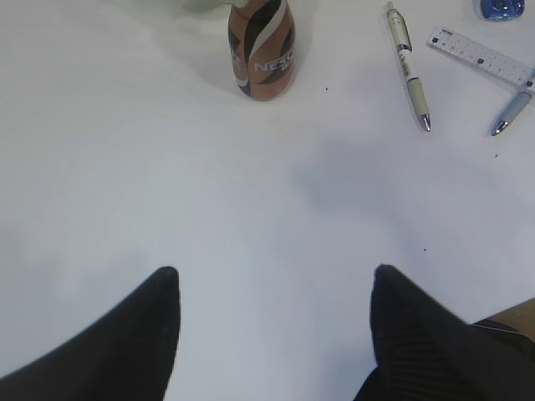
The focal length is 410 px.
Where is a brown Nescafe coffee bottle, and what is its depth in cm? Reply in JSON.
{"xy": [261, 24], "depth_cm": 30.4}
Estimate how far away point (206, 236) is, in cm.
37.5
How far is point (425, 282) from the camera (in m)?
0.361
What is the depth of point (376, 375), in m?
0.342
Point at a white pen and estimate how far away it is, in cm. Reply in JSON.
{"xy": [396, 21], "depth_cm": 42.8}
